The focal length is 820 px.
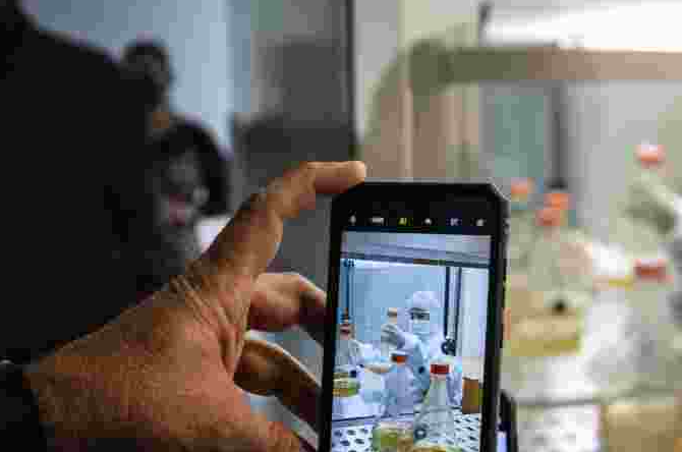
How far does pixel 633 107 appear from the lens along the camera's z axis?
1.24 m

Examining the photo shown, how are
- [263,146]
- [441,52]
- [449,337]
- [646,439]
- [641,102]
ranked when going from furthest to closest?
1. [641,102]
2. [263,146]
3. [646,439]
4. [441,52]
5. [449,337]

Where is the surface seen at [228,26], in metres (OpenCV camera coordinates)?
(-0.17, -0.31, 1.28)

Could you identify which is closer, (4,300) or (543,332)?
(543,332)

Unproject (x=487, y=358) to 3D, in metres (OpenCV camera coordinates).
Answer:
(0.06, 0.06, 0.36)

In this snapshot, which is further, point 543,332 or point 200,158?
point 200,158

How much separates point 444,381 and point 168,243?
2.42ft

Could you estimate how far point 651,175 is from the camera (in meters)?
1.05

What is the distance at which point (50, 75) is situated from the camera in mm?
1267

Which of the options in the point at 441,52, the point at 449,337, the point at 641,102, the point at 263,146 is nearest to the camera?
the point at 449,337

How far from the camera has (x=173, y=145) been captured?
1306 millimetres

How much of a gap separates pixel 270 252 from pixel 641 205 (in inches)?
30.2

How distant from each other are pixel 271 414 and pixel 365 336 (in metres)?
0.17

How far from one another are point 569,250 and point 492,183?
572 mm

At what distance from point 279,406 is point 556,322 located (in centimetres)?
43

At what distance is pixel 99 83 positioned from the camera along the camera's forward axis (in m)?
1.27

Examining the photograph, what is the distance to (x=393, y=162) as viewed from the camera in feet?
2.00

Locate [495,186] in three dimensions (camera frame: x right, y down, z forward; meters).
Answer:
(0.07, -0.02, 0.38)

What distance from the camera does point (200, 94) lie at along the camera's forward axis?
1298mm

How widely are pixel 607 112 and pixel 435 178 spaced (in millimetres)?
754

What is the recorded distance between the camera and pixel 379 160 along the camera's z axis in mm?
597

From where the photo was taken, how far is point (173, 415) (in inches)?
14.5

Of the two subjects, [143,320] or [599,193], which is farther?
[599,193]
